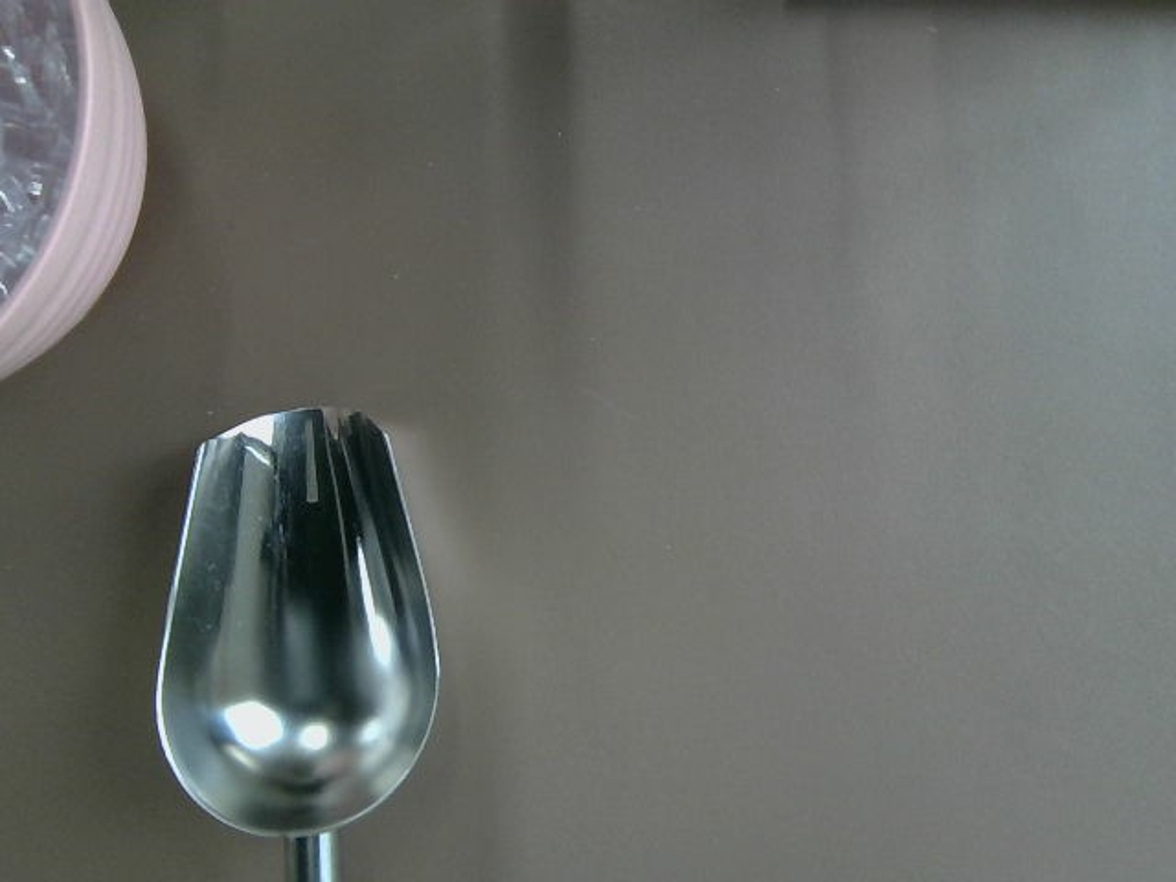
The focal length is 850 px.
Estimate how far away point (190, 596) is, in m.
0.297
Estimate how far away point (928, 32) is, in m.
0.322
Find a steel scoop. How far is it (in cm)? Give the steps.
Pixel: (298, 627)
Edges: (162, 645), (436, 645)
Size in pixels = 436 - 162 = 274 px
Physical size ≈ 9.5 cm
Depth = focal length · physical size / size in pixels = 850 · 9.5 / 274 = 29.5 cm
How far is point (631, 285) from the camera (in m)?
0.324
